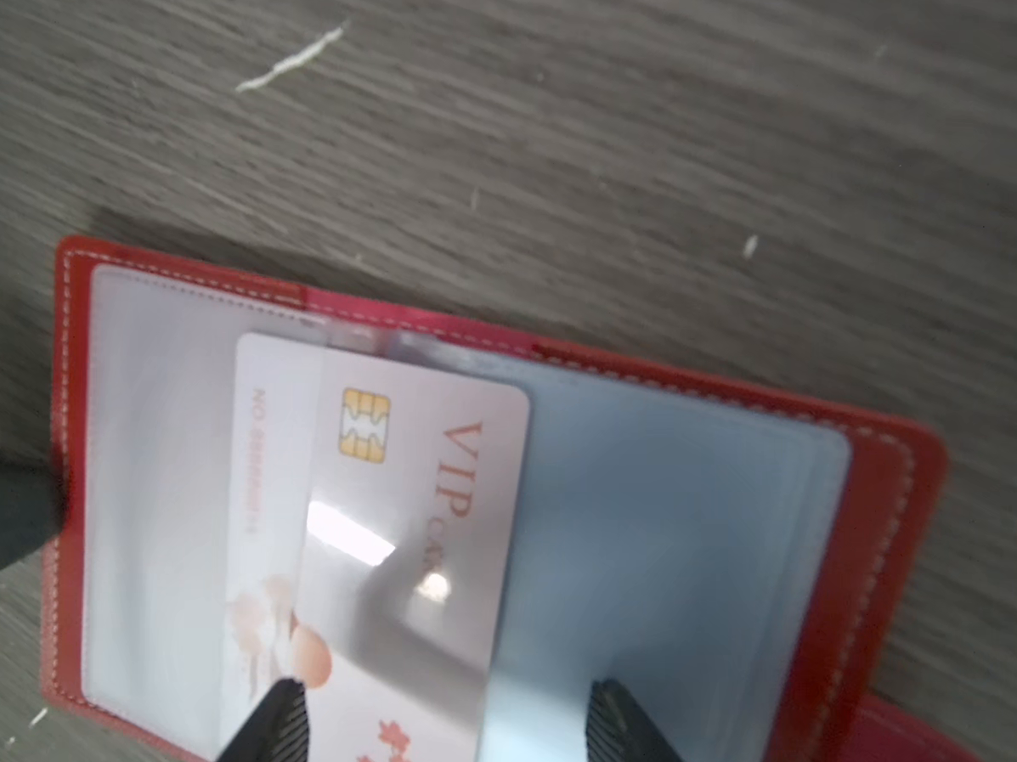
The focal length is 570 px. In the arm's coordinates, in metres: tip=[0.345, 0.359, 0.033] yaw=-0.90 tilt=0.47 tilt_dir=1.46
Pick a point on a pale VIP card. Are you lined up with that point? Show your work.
Pale VIP card: at (418, 536)
Going straight down, the gripper lands at: (477, 687)
Error right in the image ≈ -0.011 m
Error up in the image ≈ 0.025 m
Image right, in the arm's axes = (cos(yaw), sin(yaw)) = (cos(-0.90), sin(-0.90)) = (0.622, -0.783)
Image up, in the arm's axes = (-sin(yaw), cos(yaw)) = (0.783, 0.622)
Move = error right × image right + error up × image up = -0.011 × (0.622, -0.783) + 0.025 × (0.783, 0.622) = (0.013, 0.024) m
Goal = tip + move = (0.345, 0.359) + (0.013, 0.024) = (0.358, 0.383) m
Length of the move = √(0.013² + 0.024²) = 0.027 m
Lined up (within 0.02 m)? 0.027 ≥ 0.02, so no
